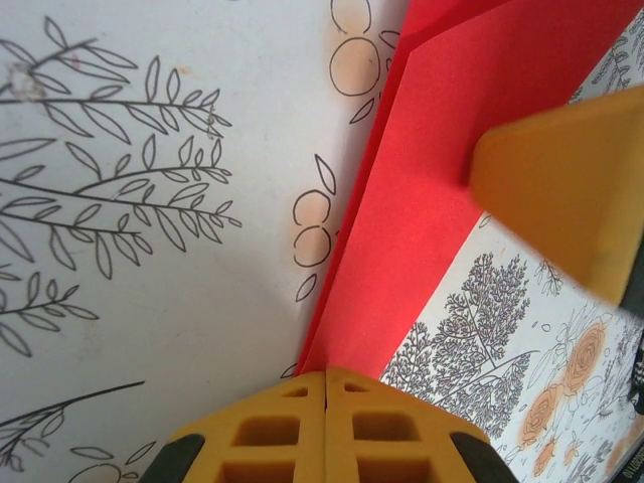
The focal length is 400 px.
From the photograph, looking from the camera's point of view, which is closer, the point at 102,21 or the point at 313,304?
the point at 102,21

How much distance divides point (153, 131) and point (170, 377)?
0.044 metres

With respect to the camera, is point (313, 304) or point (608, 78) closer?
point (313, 304)

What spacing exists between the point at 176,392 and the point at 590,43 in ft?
0.425

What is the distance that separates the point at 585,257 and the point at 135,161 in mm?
77

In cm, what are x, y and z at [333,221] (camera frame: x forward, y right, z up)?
(8.5, 0.3, 0.4)

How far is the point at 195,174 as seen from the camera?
0.066 m

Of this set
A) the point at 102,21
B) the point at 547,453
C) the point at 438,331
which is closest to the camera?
the point at 102,21

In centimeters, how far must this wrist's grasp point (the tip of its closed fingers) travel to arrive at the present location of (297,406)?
2.2

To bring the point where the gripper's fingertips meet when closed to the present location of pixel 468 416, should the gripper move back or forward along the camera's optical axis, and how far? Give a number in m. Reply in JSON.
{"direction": "forward", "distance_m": 0.049}

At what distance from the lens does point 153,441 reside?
0.242 ft

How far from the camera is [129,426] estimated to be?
0.231ft

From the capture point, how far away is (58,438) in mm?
64

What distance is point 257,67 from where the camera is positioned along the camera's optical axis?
6.7cm

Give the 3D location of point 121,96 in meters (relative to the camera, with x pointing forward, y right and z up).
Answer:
(0.057, -0.028, 0.021)

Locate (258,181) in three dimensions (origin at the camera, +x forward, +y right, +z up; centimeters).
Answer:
(7.3, -1.1, 1.1)

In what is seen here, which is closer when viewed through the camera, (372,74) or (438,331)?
(372,74)

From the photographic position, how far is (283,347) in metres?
0.086

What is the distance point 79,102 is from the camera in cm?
5.4

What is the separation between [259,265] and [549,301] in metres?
0.133

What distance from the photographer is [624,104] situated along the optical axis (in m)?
0.061

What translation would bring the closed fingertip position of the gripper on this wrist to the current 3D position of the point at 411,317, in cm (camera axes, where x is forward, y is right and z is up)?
(1.3, 2.3, 1.5)

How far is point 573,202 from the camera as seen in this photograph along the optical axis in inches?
2.74

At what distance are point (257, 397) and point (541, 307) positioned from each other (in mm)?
126

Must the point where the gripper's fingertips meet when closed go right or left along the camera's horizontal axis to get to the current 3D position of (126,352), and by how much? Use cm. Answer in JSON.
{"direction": "left", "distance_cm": 3.4}

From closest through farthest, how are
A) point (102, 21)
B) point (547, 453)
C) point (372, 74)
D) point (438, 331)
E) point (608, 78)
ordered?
point (102, 21)
point (372, 74)
point (438, 331)
point (608, 78)
point (547, 453)
